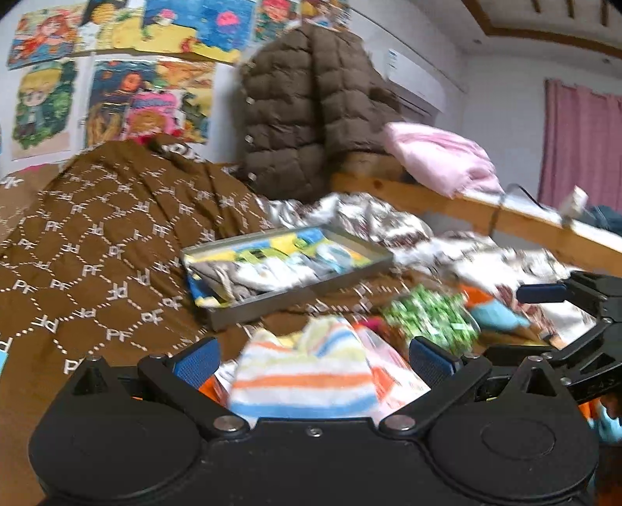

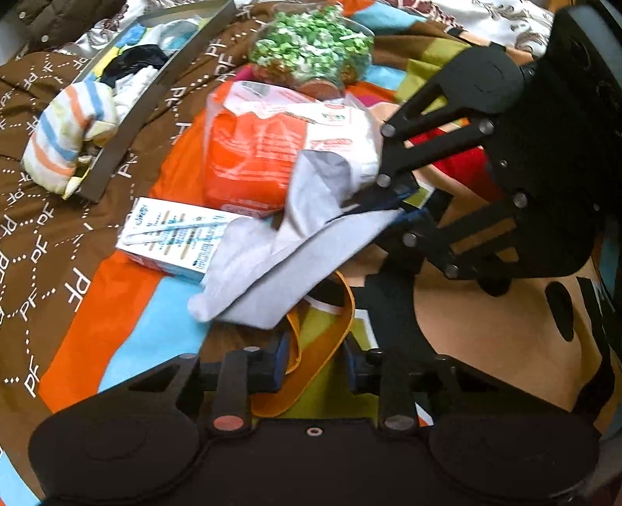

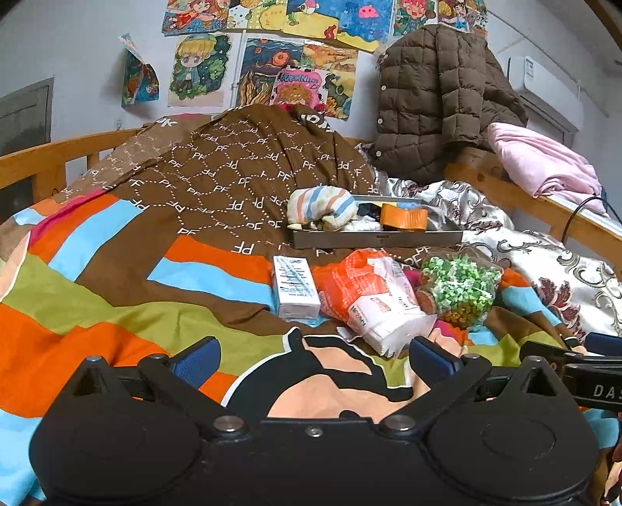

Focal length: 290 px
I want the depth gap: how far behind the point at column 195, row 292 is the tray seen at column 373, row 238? It's 0.214m farther away.
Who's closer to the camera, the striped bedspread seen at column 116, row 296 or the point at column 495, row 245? The striped bedspread seen at column 116, row 296 is closer.
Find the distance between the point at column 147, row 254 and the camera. Approximately 0.356m.
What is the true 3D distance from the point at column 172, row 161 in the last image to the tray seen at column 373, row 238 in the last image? My estimate is 0.523m.
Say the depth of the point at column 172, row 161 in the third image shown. About 0.656m.
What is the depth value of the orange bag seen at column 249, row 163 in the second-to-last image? 0.196m or so.
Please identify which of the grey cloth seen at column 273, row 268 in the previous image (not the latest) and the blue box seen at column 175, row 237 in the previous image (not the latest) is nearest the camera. The nearer one is the grey cloth.
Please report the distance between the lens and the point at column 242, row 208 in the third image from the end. The camera is 0.679m from the point at column 242, row 208 in the third image from the end.
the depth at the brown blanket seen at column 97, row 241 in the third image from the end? About 0.424m.
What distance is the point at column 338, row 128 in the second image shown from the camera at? The point at column 338, row 128 in the second image shown sits about 0.206m away.
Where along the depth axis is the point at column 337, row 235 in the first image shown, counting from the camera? It's 0.703m away.
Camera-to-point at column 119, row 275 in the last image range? Around 0.291m.
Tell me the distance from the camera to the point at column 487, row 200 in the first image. That's 0.582m.
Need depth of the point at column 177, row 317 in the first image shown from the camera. It's 0.393m away.
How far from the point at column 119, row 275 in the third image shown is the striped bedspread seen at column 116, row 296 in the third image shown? They're about 0.035m apart.
